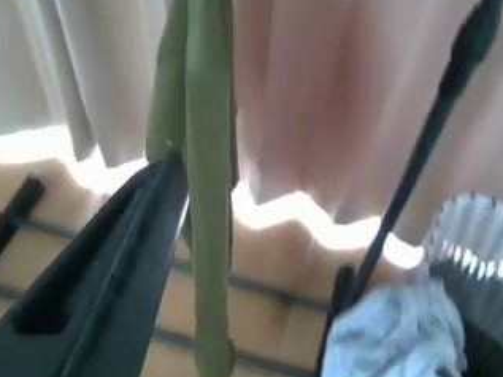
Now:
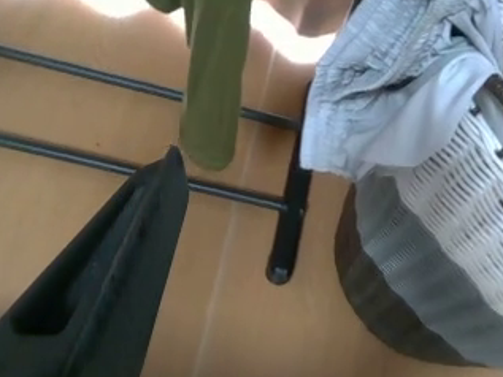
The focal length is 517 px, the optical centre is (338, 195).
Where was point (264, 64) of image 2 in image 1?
[304, 251]
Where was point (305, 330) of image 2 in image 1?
out of view
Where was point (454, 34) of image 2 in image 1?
[421, 324]
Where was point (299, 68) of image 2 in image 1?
[332, 253]
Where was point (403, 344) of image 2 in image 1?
out of view
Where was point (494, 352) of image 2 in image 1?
out of view
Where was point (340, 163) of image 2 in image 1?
out of view
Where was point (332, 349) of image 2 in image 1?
out of view
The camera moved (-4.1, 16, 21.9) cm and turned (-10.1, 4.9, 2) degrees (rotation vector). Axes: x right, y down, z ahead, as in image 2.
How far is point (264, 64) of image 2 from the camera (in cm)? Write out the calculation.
In image 1: (304, 251)
Lens distortion: small
Corrected for the turn = (304, 251) rotated by (10.1, -4.9, -2) degrees = (260, 162)
Parallax in y = 162 − 64 = 98 px
Pixels from centre = 162 − 195 = -33 px
Depth = (focal length × move down − pixels from centre × move ahead) ÷ parallax = (517 × 16 − (-33) × 21.9) ÷ 98 = (8272 − (-722.7)) ÷ 98 = 8994.7 ÷ 98 = 91.8 cm
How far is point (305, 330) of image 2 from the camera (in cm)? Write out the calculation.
In image 1: out of view, so can't triangulate
Depth by eye ≈ 75.2 cm
